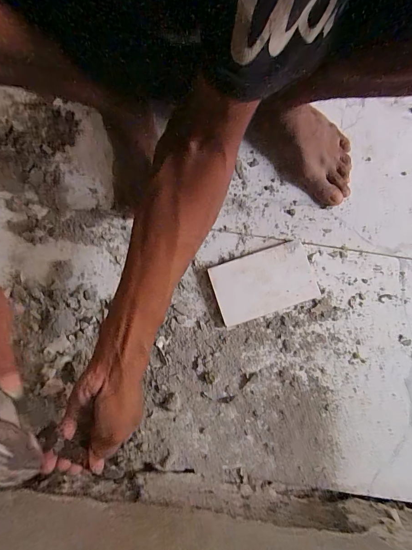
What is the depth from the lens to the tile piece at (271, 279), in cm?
46.4
